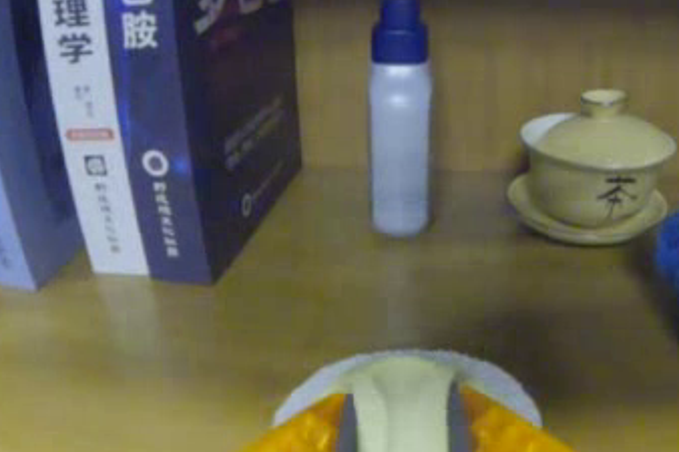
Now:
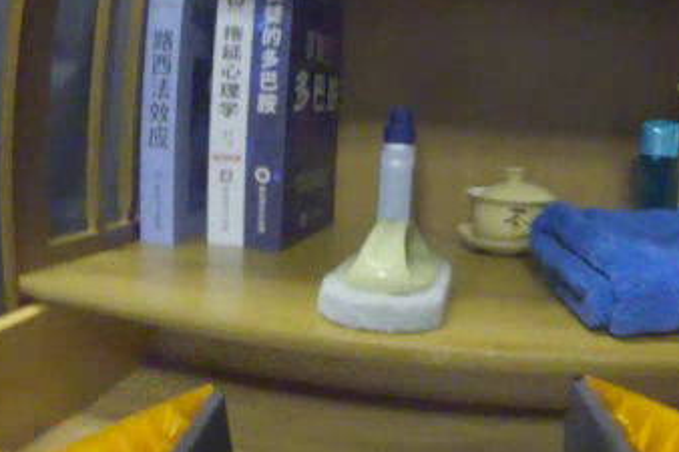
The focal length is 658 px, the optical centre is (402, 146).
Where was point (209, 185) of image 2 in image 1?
[73, 180]
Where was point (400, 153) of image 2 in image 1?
[404, 81]
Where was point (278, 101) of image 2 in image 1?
[159, 23]
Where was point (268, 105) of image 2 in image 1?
[142, 34]
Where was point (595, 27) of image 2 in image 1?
out of view
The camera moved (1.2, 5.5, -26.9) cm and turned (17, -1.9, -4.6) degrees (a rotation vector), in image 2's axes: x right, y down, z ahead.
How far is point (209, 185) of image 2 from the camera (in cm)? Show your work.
In image 1: (73, 180)
Lens distortion: too large to triangulate
Depth ≈ 54.6 cm
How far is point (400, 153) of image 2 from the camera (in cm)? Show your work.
In image 1: (404, 81)
Lens distortion: too large to triangulate
Depth ≈ 58.1 cm
